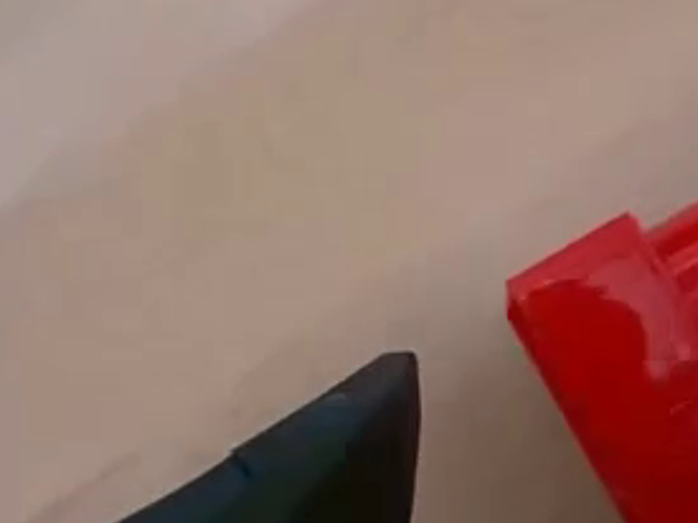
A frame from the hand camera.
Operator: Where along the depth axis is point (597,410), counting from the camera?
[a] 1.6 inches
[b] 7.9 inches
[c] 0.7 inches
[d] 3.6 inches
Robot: d
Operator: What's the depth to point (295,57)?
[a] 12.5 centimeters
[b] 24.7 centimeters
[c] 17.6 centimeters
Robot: a
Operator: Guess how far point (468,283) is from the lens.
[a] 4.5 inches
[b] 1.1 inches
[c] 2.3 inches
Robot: a
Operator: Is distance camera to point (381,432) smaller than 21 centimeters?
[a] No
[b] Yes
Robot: b
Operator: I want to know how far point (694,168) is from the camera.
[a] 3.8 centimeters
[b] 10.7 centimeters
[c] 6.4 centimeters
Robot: b
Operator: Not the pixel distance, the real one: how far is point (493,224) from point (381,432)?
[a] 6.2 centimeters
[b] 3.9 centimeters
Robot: b
